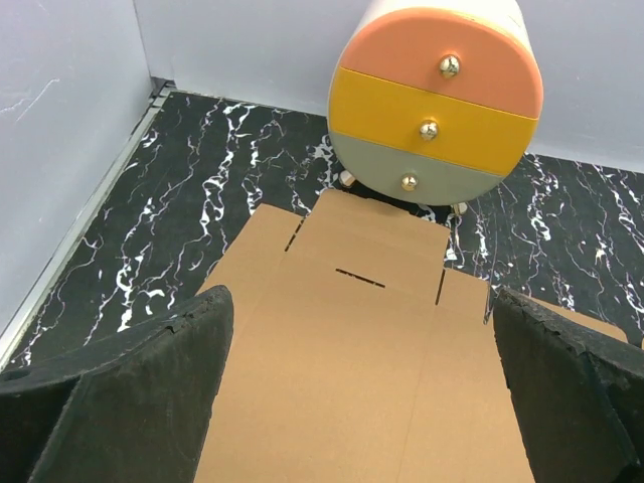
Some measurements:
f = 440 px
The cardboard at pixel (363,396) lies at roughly 410 millimeters from the camera.
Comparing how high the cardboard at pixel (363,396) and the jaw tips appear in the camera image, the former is lower.
